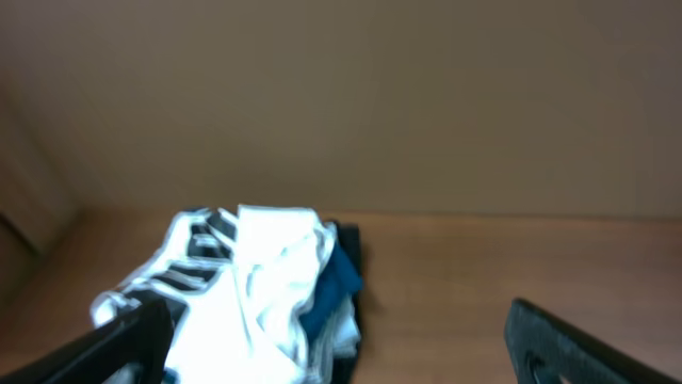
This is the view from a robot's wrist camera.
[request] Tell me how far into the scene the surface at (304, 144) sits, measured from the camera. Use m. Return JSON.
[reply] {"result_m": 0.539}
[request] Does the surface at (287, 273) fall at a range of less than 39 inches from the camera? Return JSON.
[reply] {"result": true}
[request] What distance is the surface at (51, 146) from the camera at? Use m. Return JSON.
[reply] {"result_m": 0.556}
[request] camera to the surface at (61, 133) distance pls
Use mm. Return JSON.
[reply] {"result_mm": 537}
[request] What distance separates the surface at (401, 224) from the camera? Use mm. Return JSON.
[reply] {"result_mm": 619}
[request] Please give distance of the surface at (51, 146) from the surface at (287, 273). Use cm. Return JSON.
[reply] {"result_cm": 46.6}
